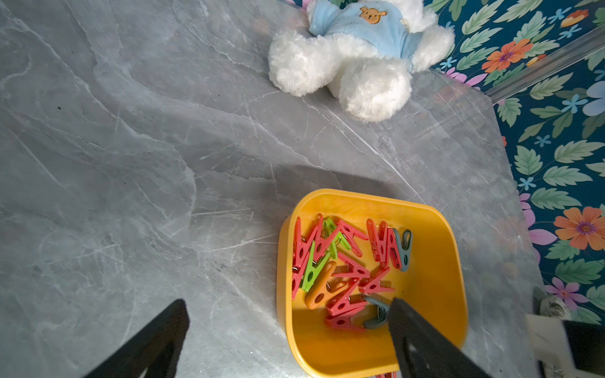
the clothespins at <357, 272> distance along gripper axis	14.0 cm.
fingers to the box at <360, 196> forward along the gripper's pointing direction	15.1 cm.
the box at <360, 196> horizontal side vs hand	Right.
the clothespins at <357, 272> horizontal side vs hand	Right.
